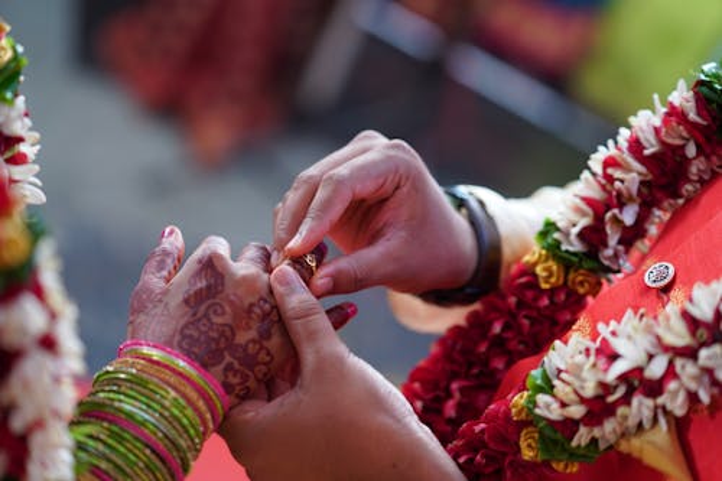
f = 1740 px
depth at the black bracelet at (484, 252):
1104 mm.
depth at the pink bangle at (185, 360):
905 mm.
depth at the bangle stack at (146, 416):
868 mm.
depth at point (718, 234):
926 mm.
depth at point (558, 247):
1070 mm.
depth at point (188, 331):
938 mm.
